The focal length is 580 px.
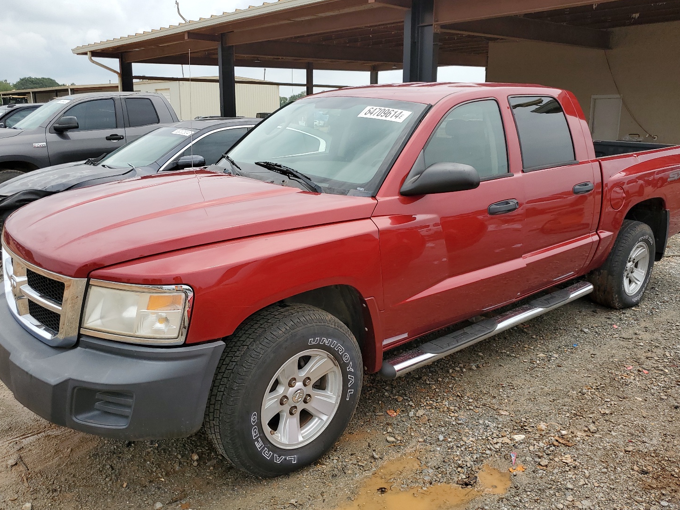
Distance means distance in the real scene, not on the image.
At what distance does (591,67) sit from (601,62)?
291mm

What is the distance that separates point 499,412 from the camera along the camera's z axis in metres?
3.48

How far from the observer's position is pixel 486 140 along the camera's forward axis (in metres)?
3.70

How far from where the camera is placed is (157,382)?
228 centimetres

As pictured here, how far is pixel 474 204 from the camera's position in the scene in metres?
3.41

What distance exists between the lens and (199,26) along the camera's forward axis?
13.2 meters

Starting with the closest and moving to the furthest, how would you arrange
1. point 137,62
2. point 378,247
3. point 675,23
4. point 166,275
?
point 166,275 < point 378,247 < point 675,23 < point 137,62

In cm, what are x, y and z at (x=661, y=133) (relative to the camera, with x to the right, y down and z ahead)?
(804, -305, 1451)

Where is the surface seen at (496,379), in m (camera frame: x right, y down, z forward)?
(1.06, 0.84, 3.92)

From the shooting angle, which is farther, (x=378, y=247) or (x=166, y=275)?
(x=378, y=247)

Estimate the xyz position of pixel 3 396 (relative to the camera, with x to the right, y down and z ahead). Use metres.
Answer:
(-2.12, 0.89, 3.66)

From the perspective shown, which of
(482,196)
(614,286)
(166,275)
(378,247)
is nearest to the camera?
(166,275)

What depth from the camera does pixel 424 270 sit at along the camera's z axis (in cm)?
320

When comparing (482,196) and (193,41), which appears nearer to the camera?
(482,196)

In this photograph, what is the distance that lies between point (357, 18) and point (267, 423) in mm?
9886

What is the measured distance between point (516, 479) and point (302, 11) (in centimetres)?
984

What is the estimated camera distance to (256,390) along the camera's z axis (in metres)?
2.54

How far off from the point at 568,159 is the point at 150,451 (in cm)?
339

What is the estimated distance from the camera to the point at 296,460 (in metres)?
2.81

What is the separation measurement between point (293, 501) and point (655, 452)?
194cm

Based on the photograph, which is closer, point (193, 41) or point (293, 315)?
point (293, 315)

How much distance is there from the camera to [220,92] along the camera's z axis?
14.6 m

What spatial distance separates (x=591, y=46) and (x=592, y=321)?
462 inches
